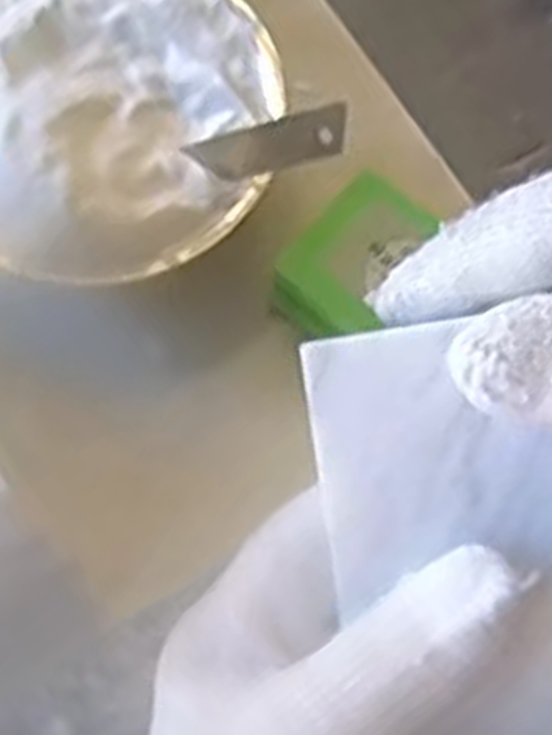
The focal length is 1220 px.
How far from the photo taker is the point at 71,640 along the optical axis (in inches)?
17.62

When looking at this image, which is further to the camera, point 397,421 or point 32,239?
point 32,239

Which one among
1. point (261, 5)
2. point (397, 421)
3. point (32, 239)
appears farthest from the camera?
point (261, 5)

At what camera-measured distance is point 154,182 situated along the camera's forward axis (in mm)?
476

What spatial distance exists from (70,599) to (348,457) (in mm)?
202

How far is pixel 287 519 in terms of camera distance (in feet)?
0.97

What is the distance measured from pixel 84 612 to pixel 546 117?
56.88 inches

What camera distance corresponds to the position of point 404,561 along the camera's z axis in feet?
0.92

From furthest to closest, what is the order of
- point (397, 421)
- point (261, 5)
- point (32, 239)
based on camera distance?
1. point (261, 5)
2. point (32, 239)
3. point (397, 421)

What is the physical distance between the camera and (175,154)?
1.578 ft

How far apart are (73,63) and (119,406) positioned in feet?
0.45

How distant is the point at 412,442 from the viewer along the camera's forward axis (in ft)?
0.92

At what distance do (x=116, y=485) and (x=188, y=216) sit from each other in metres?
0.10

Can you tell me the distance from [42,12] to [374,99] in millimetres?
152

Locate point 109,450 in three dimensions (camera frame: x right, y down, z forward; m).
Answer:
(-0.065, 0.033, 0.474)

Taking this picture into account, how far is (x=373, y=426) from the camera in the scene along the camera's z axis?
0.28 meters

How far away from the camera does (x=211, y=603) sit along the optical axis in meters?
0.29

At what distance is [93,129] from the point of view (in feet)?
1.59

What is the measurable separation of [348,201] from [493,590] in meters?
0.24

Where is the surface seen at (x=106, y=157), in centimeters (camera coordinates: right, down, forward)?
(-6.5, -7.8, 47.8)

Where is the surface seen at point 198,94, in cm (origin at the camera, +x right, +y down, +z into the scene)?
(-3.1, -10.4, 49.7)

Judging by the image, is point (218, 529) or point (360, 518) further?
point (218, 529)
